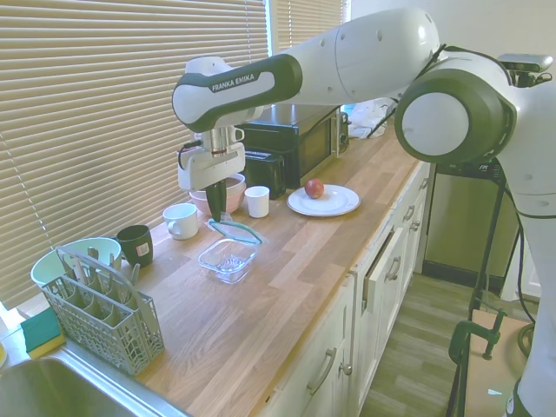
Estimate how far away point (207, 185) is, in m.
0.766
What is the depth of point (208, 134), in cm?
70.1
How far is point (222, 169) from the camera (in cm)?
77.1
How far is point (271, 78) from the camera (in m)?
0.488
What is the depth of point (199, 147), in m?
0.716
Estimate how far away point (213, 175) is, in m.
0.745
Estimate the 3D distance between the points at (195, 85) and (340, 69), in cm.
23.6
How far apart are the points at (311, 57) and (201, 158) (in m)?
0.325
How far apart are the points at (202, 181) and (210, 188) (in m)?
0.052
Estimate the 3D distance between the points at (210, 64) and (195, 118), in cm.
15.1
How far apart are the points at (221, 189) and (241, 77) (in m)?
0.326
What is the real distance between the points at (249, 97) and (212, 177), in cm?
27.0
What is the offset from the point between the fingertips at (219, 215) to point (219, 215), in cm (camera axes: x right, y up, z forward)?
0.2, 0.0, -1.3
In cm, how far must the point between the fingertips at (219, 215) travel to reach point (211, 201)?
4.3
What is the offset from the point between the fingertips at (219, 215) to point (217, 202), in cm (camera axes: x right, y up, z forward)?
0.1, 3.0, -3.2
